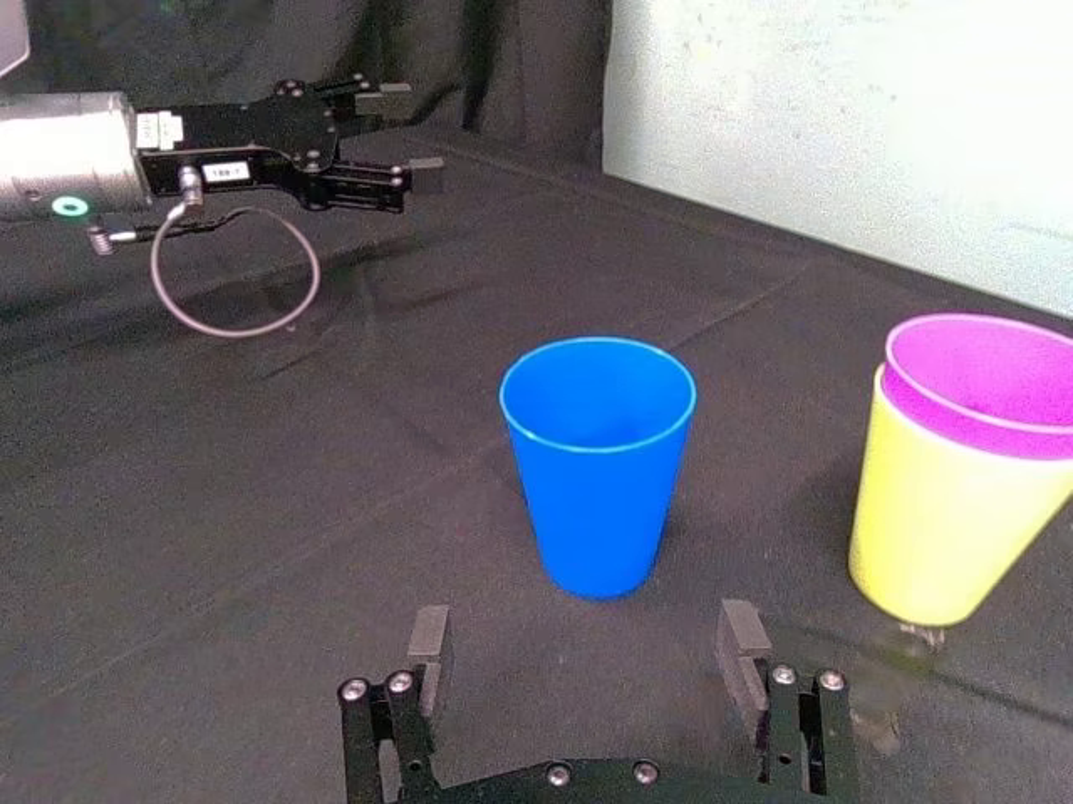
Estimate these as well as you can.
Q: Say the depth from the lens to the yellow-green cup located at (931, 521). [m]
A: 0.200 meters, roughly.
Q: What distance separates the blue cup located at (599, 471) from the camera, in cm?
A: 19.8 centimeters, roughly.
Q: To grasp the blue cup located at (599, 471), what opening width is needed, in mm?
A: I'd estimate 56 millimeters.
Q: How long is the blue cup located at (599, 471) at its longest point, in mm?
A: Best guess, 94 millimeters.
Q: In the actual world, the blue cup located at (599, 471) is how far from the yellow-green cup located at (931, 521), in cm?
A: Just about 10.3 centimeters.
